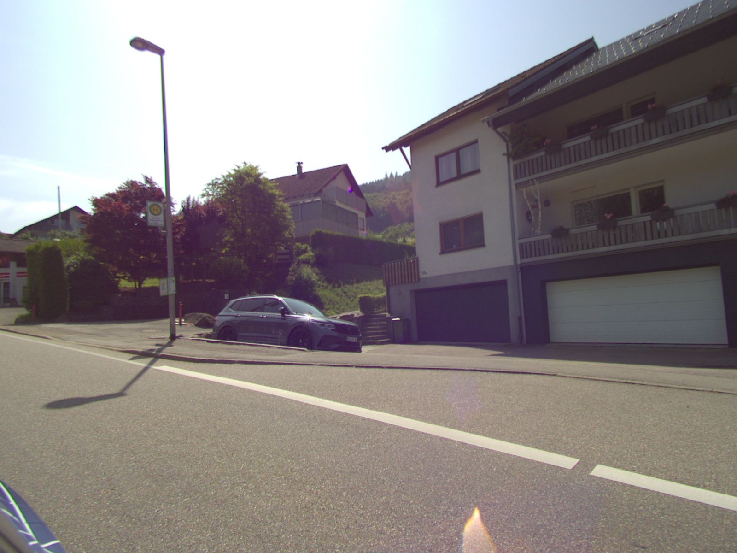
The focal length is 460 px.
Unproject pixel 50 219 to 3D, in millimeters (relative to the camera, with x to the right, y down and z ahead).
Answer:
(-46892, -8254, 68783)

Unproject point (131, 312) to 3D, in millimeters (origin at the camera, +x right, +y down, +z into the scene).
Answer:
(-12556, 1841, 24602)

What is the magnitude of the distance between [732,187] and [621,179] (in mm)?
2972

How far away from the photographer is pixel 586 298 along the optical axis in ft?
47.1

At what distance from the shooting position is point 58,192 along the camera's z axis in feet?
89.3

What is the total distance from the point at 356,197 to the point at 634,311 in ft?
122

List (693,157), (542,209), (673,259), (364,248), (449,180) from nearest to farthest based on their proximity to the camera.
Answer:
1. (673,259)
2. (693,157)
3. (542,209)
4. (449,180)
5. (364,248)

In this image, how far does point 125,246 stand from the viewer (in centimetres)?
2363

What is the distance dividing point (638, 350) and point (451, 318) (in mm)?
7423

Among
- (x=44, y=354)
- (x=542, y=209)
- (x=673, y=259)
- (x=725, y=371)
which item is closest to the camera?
(x=725, y=371)

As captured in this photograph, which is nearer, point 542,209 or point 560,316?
point 560,316

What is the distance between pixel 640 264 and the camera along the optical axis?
12789mm

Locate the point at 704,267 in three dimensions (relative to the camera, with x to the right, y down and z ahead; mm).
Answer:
(8857, -227, 11920)

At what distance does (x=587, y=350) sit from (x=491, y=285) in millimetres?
4842

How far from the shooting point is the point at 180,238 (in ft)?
91.2

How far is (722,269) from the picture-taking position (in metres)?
11.6

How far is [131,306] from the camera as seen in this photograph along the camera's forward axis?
80.8 feet

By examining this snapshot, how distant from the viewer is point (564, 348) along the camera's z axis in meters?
14.2

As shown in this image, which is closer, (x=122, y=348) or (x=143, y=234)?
(x=122, y=348)

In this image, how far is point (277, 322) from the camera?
11786mm

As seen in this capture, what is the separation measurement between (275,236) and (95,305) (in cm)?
1027

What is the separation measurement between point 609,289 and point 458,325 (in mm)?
6079

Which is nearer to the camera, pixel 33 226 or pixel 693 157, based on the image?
pixel 693 157
